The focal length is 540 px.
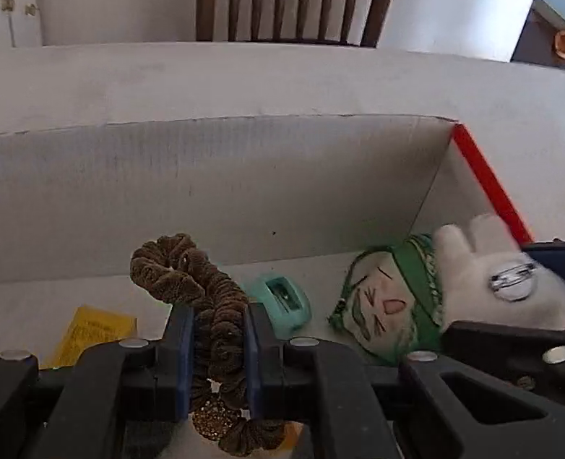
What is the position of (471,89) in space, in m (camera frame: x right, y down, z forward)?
(0.197, -0.138, 0.520)

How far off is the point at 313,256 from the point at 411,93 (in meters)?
0.232

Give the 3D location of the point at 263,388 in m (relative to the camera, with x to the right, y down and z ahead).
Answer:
(-0.003, 0.031, 0.103)

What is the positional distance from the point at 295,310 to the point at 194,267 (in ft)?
0.431

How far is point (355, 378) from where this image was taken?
9.2 cm

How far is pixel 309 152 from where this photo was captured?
0.277 metres

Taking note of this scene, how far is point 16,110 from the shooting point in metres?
0.393

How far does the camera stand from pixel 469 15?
4.337 feet

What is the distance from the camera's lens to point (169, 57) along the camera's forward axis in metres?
0.471

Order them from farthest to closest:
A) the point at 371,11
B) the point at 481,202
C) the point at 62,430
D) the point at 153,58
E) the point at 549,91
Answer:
the point at 371,11 → the point at 549,91 → the point at 153,58 → the point at 481,202 → the point at 62,430

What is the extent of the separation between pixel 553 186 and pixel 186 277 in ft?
1.276

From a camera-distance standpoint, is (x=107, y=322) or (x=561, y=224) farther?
(x=561, y=224)

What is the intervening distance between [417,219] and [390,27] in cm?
109.9

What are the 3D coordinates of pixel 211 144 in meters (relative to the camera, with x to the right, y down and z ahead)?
(-0.034, -0.041, 0.259)

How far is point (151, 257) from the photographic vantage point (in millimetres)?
179

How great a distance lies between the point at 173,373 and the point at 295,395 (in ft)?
0.078

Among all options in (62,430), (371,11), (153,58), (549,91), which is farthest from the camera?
(371,11)

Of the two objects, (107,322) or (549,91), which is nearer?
(107,322)

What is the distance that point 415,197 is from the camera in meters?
0.322

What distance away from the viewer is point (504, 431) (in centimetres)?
7.0

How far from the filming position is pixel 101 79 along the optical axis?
0.434m

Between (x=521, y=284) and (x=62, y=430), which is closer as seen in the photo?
(x=62, y=430)

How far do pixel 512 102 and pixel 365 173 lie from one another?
1.029ft
